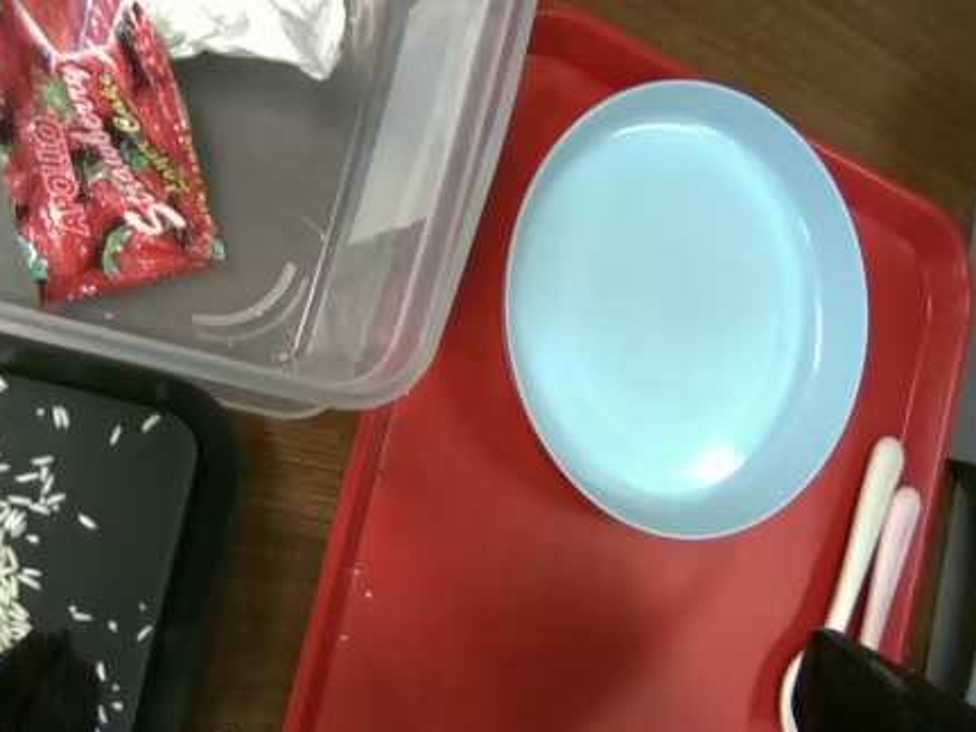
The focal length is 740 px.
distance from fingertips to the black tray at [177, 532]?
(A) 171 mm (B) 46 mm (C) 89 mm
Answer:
A
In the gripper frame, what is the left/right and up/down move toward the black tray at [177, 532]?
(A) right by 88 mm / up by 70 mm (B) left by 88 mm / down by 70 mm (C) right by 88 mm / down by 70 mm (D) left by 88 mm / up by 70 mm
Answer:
B
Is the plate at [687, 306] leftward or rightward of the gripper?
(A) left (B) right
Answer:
B
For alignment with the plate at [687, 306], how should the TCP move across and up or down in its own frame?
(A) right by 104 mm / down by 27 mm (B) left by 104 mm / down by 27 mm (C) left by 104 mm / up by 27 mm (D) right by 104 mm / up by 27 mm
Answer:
A
